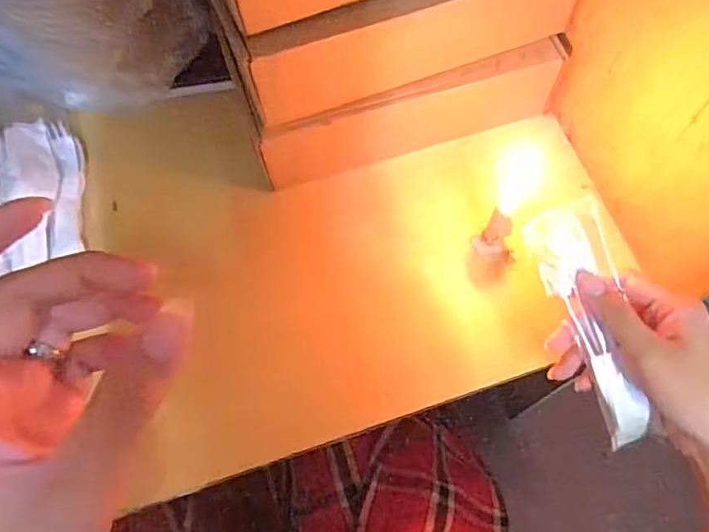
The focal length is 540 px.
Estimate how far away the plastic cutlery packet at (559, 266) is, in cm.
34.4
